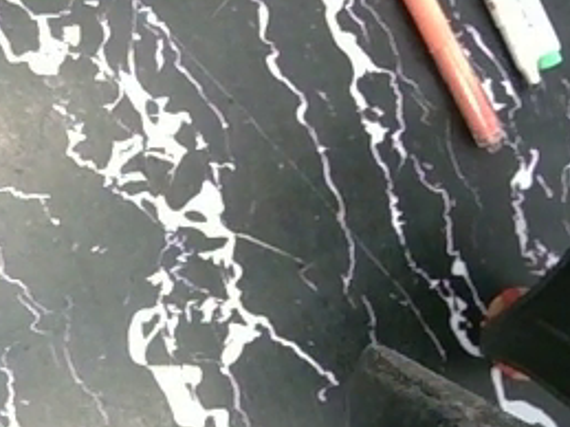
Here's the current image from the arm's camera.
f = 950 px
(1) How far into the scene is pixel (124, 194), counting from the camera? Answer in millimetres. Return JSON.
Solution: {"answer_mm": 350}
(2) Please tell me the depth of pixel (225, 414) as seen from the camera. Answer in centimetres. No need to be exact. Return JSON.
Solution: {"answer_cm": 36}
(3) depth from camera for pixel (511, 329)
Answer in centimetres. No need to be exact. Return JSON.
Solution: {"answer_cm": 41}
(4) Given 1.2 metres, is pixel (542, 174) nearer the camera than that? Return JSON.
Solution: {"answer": true}
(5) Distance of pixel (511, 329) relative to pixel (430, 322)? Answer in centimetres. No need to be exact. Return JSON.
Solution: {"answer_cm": 3}
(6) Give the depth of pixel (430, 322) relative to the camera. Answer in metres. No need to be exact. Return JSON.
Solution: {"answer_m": 0.42}
